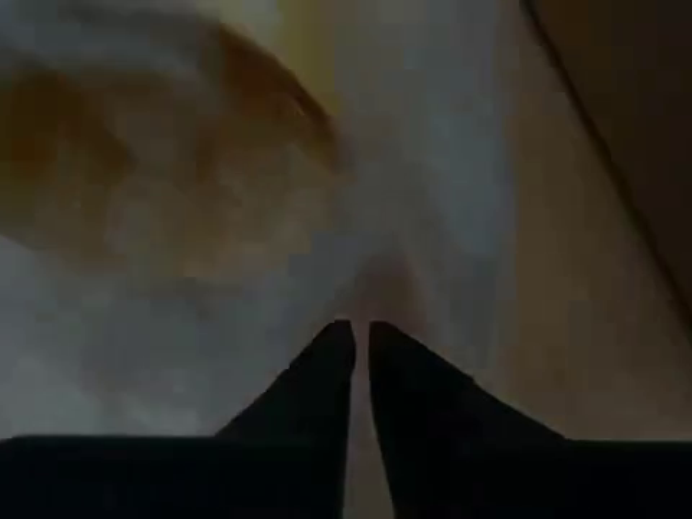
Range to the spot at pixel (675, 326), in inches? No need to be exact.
7 inches, roughly.
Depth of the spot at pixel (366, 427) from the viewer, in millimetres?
The spot at pixel (366, 427) sits about 152 millimetres away.
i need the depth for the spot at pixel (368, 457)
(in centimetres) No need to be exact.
I'd say 15 centimetres.
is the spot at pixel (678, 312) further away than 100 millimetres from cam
Yes
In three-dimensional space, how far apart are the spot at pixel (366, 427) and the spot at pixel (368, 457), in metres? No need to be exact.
It's about 0.01 metres.
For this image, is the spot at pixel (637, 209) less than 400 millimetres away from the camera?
Yes
